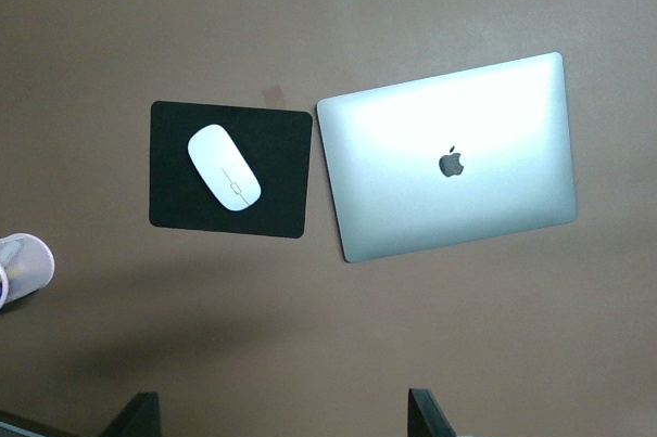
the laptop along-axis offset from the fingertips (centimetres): 38
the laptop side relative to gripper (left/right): right
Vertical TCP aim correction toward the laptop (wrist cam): up
